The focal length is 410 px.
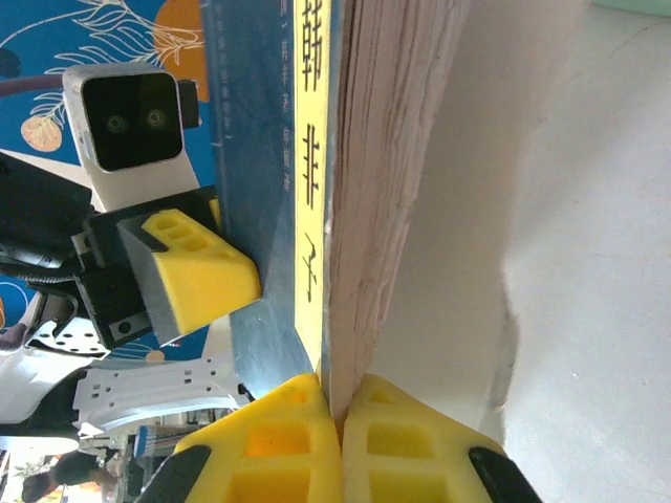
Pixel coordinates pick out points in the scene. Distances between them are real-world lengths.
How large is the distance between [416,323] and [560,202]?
0.199 meters

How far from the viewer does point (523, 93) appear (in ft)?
1.248

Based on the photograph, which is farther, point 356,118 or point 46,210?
point 46,210

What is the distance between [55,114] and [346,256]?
0.604m

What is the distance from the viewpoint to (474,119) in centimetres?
43.2

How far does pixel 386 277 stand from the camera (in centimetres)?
8.0

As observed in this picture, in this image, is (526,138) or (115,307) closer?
(115,307)

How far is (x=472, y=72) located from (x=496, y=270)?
0.224 m

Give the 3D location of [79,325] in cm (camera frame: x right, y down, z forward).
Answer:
(-17.9, 5.2, 28.8)

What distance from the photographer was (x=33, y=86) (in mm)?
503

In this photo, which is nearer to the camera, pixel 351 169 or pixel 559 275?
pixel 351 169

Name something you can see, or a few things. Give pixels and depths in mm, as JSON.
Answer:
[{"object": "book", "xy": [263, 157], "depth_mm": 123}]

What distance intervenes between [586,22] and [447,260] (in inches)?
9.38

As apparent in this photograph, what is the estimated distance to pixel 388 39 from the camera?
2.40 inches

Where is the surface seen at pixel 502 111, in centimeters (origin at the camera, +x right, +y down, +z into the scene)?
(16.5, -13.7, 40.0)

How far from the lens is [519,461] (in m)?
0.324

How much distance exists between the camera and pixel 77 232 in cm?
23.9

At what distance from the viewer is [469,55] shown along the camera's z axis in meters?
0.452
